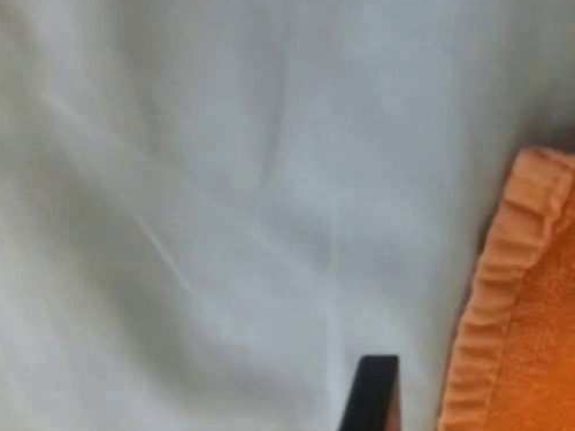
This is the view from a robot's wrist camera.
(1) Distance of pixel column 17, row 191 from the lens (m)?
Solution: 0.180 meters.
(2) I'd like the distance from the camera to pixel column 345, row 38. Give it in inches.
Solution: 6.9 inches.
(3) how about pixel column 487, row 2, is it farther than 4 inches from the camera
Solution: Yes.
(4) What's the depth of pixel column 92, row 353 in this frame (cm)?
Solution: 19.1 centimeters.
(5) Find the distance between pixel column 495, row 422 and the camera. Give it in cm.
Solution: 20.0 centimeters.
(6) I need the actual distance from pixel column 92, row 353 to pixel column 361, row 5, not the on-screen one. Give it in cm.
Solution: 9.3 centimeters.
